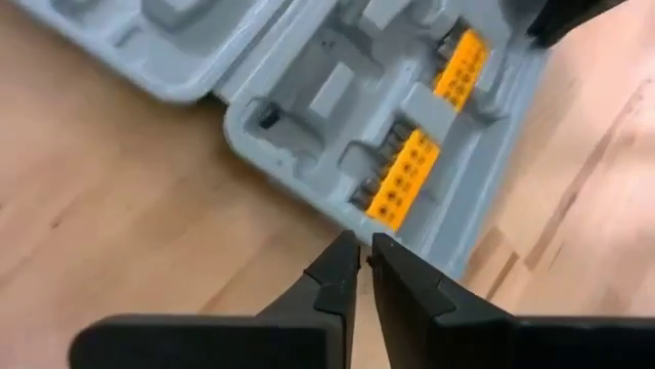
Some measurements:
<question>Quick one: depth of the spot at pixel x=245, y=207 in m?</question>
<answer>About 0.140 m</answer>
<question>Distance of the spot at pixel x=566, y=18 relative to the spot at pixel x=82, y=17 in m?</question>
<answer>About 0.229 m</answer>
<question>From the camera, how far is the spot at pixel x=98, y=119 in m?</question>
<answer>About 0.123 m</answer>
